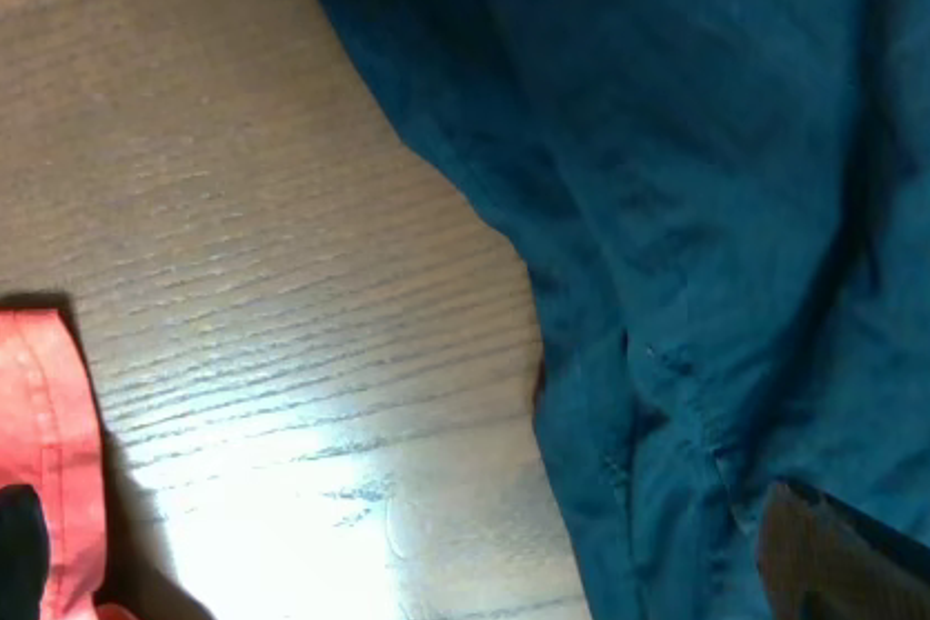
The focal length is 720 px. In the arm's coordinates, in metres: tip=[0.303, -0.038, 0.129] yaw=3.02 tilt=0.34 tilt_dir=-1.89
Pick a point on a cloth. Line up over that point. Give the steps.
Cloth: pixel (746, 83)
Going straight down, the gripper lands at: (368, 341)
Gap right in the image ~ 0.111 m
Gap up in the image ~ 0.080 m
Image right, in the arm's axes = (cos(yaw), sin(yaw)) = (cos(3.02), sin(3.02)) = (-0.993, 0.121)
Image up, in the arm's axes = (-sin(yaw), cos(yaw)) = (-0.121, -0.993)
Move = gap right * image right + gap up * image up = 0.111 * (-0.993, 0.121) + 0.080 * (-0.121, -0.993) = (-0.120, -0.066) m
Goal = tip + move = (0.303, -0.038) + (-0.120, -0.066) = (0.183, -0.104) m
Length of the move = sqrt((-0.120)**2 + (-0.066)**2) = 0.137 m
Lined up to begin with (within 0.02 m)? 0.137 >= 0.02, so no
